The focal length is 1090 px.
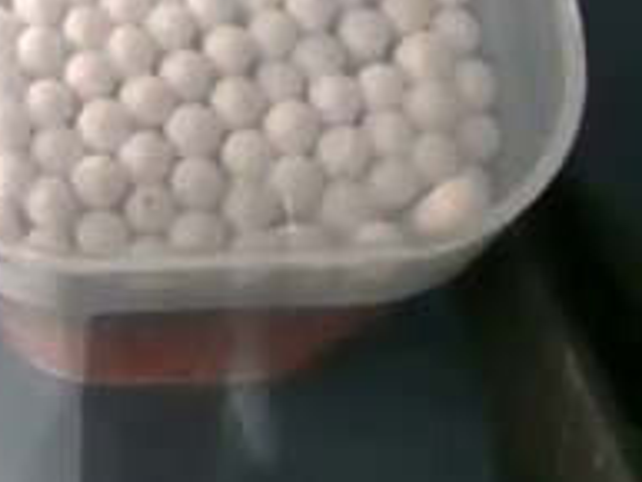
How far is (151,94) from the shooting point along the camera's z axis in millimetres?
91

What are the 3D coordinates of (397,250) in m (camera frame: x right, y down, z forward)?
(0.006, 0.001, 0.092)

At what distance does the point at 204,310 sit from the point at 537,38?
0.125ft

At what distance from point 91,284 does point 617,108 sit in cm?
12.3

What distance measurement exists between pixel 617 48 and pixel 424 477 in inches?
3.13

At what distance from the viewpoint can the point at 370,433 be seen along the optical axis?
0.170 metres

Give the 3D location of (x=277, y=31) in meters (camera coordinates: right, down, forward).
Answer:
(-0.004, -0.018, 0.095)

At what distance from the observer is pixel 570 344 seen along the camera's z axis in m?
0.097

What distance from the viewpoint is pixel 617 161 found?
0.188 metres

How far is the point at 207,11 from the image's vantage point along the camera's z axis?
9.4 cm

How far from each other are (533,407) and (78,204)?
0.044 meters

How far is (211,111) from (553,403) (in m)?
0.038

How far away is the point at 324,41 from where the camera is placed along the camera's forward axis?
9.6cm

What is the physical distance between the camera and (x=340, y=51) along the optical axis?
0.315 ft

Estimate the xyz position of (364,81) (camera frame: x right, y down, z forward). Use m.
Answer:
(0.003, -0.014, 0.096)

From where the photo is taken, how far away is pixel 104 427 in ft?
0.539

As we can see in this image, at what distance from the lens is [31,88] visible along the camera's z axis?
0.293ft
